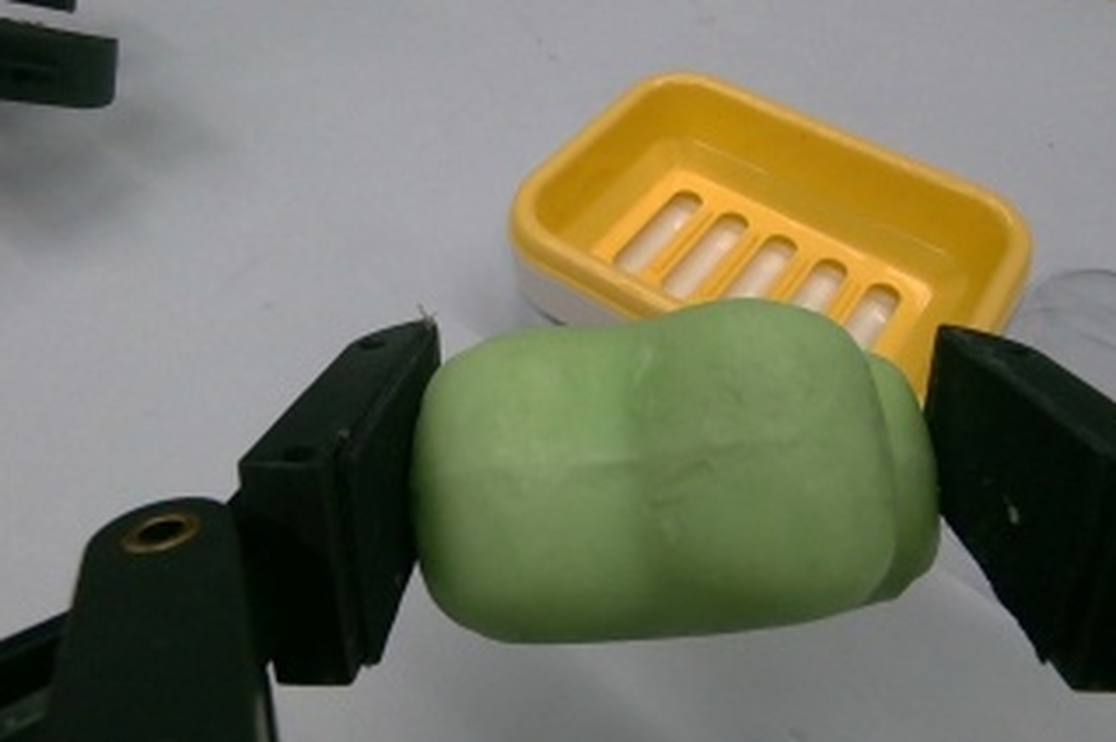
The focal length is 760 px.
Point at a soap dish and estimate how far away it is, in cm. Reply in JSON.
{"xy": [771, 208], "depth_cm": 24.8}
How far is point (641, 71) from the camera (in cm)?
31.0
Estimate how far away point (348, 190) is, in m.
0.269
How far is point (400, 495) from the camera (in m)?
0.082
